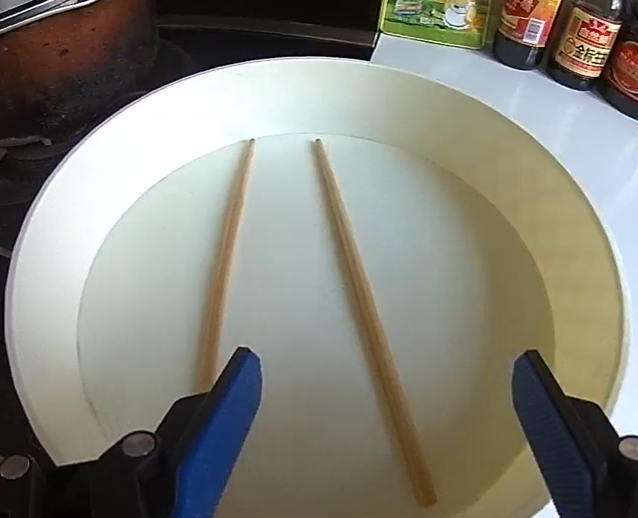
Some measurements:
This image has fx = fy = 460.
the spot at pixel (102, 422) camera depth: 19 cm
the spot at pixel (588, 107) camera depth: 43 cm
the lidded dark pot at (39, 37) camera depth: 21 cm
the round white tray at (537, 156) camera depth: 24 cm
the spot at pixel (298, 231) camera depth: 26 cm
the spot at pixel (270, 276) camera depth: 24 cm
